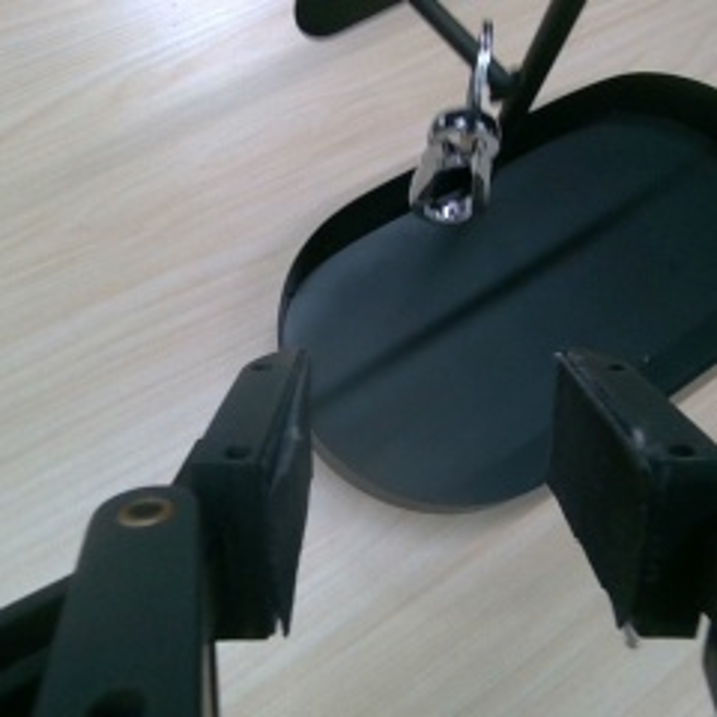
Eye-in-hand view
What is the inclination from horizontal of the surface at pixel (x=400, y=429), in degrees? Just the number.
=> 1
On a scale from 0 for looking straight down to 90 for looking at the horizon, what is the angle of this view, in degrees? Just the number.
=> 21
